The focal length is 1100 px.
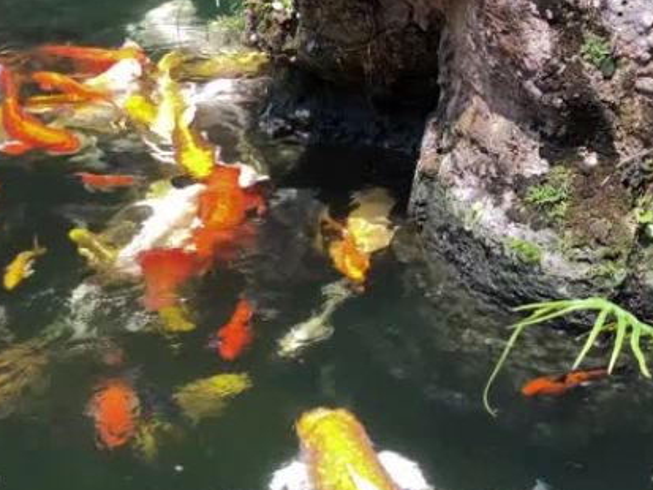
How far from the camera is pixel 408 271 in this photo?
5.75 m

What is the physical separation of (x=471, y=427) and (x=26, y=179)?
11.0 ft

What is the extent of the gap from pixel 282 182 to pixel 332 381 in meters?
1.84

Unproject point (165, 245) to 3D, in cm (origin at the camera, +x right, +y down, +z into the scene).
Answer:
(-88, 0, 597)

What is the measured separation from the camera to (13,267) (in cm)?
586

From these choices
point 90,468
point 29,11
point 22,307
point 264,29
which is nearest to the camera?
point 90,468

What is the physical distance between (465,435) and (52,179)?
10.6ft

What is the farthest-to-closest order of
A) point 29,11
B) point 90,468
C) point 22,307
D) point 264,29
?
point 29,11
point 264,29
point 22,307
point 90,468

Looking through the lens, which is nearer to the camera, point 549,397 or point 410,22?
point 549,397

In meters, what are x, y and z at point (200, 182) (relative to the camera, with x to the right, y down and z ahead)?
(-0.76, -0.37, 6.57)

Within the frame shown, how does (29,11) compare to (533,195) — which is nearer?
(533,195)

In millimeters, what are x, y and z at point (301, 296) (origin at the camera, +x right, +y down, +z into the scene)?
(-130, 263, 5622)

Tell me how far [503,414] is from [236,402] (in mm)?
1198

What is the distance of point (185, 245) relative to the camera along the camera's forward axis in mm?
5972

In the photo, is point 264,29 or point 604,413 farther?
point 264,29

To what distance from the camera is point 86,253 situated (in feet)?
19.6

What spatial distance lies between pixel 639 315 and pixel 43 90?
4.59 meters

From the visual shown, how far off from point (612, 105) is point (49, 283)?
9.79 ft

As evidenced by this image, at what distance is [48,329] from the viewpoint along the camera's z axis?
5.46m

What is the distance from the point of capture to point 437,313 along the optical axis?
18.0 feet

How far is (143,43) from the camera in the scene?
28.0 feet

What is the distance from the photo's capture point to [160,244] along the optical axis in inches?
236

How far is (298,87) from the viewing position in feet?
23.7
